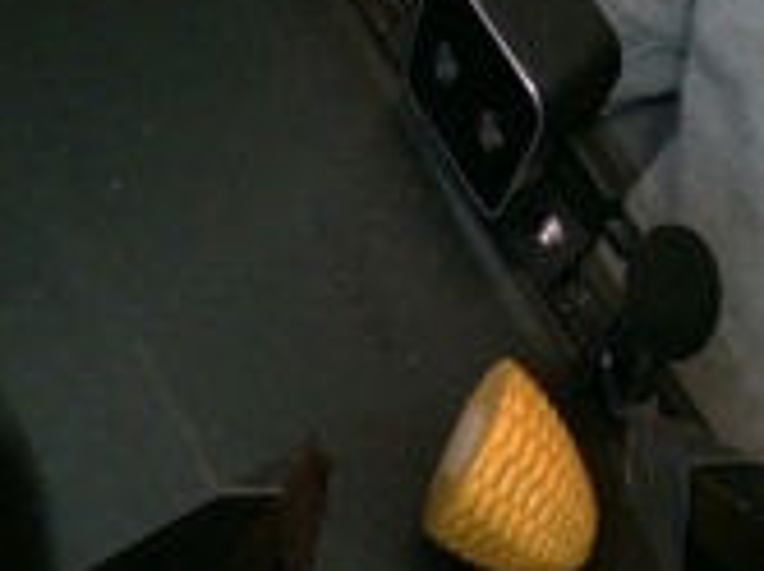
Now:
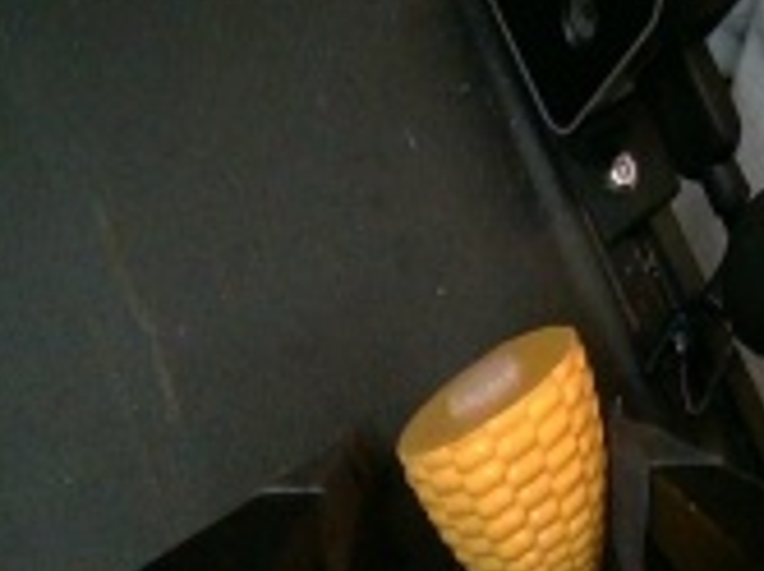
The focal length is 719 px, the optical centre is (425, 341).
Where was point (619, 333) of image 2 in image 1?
[560, 362]
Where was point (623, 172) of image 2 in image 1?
[550, 232]
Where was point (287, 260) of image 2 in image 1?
[291, 359]
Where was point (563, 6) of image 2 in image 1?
[478, 124]
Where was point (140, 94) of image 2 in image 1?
[164, 253]
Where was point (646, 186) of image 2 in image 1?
[569, 240]
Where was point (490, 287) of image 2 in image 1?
[452, 347]
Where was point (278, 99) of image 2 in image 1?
[270, 234]
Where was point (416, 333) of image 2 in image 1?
[398, 396]
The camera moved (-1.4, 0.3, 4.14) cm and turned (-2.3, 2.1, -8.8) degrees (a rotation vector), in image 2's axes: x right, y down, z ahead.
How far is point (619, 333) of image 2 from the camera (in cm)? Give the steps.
Same point in image 1: (560, 362)
Lens distortion: small
Corrected for the turn = (560, 362) rotated by (2.3, -2.1, 8.8) degrees = (530, 351)
Disparity in x = 530 - 619 = -89 px
Pixels from centre = 530 - 425 = 105 px
Depth = (focal length * move right - pixels from centre * move ahead) / disparity = (719 * (-1.4) - 105 * 4.14) / (-89) = (-1006.6 - 434.7) / (-89) = -1441.3 / (-89) = 16.2 cm
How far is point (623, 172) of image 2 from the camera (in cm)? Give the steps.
Same point in image 1: (550, 232)
Lens distortion: small, but non-square pixels can throw off triangulation
Estimated depth ≈ 17.1 cm
